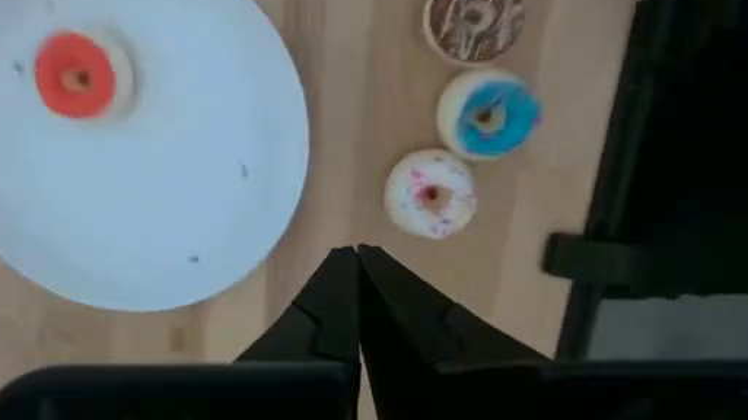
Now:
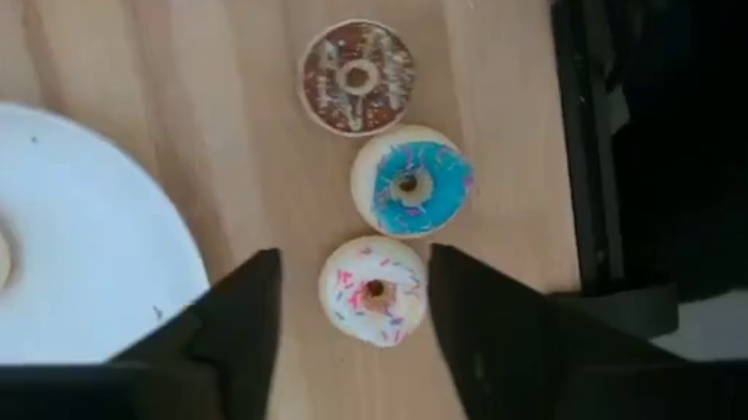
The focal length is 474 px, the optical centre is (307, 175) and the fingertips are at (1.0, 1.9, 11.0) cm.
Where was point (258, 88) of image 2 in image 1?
[388, 1]
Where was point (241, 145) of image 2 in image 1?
[357, 46]
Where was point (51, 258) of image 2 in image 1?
[166, 98]
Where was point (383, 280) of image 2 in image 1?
[444, 186]
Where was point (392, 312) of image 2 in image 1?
[443, 214]
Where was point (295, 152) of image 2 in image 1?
[400, 64]
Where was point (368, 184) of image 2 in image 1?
[456, 106]
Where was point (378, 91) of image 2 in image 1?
[491, 31]
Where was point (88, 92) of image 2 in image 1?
out of view
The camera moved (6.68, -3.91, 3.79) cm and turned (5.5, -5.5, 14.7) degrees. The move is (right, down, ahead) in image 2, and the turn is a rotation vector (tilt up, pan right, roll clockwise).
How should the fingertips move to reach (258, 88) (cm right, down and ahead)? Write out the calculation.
Match in image 1: (388, 1)
Lens distortion: small
With the camera's turn undone = (388, 1) rotated by (-5.5, 5.5, -14.7) degrees = (391, 28)
Shift in x = 391 - 258 = 133 px
Pixels from centre = 391 - 307 = 84 px
Depth = (focal length * move right - pixels from centre * move ahead) / shift = (474 * 6.68 - 84 * 3.79) / 133 = (3166.32 - 318.36) / 133 = 2847.96 / 133 = 21.4 cm
Right of the camera = (x - centre x) * depth / focal length = (258 - 307) * 21.4 / 474 = -2.2 cm
Down from the camera = (y - centre y) * depth / focal length = (88 - 175) * 21.4 / 474 = -3.9 cm
From the fingertips = (right, down, depth) - fingertips = (-2.2, -3.9, 21.4) - (1.0, 1.9, 11.0) = (-3.2, -5.8, 10.4) cm
Between the fingers? no
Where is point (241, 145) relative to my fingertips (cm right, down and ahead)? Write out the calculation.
Match in image 1: (357, 46)
Lens distortion: small
With the camera's turn undone = (357, 46) rotated by (-5.5, 5.5, -14.7) degrees = (373, 78)
Shift in x = 373 - 241 = 132 px
Pixels from centre = 373 - 307 = 66 px
Depth = (focal length * move right - pixels from centre * move ahead) / shift = (474 * 6.68 - 66 * 3.79) / 132 = (3166.32 - 250.14) / 132 = 2916.18 / 132 = 22.1 cm
Right of the camera = (x - centre x) * depth / focal length = (241 - 307) * 22.1 / 474 = -3.1 cm
Down from the camera = (y - centre y) * depth / focal length = (145 - 175) * 22.1 / 474 = -1.4 cm
From the fingertips = (right, down, depth) - fingertips = (-3.1, -1.4, 22.1) - (1.0, 1.9, 11.0) = (-4.1, -3.3, 11.1) cm
Between the fingers? no
